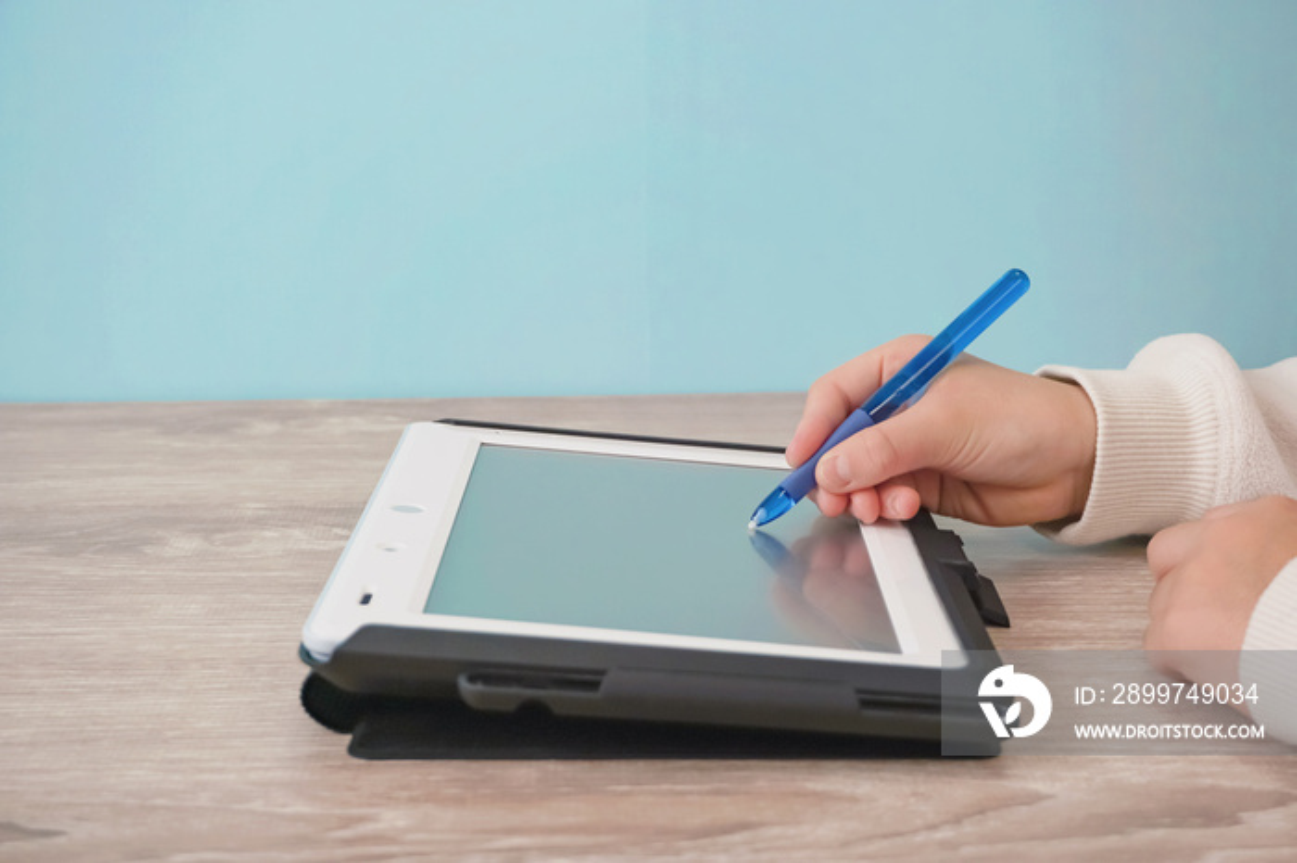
The actual length of the tablet screen is close to 159 mm.
The actual length of the black tablet case is close to 230 mm.
The actual length of the blue stylus pen @ 899,389 is close to 155 mm.
The actual length of the tablet is close to 224 mm.
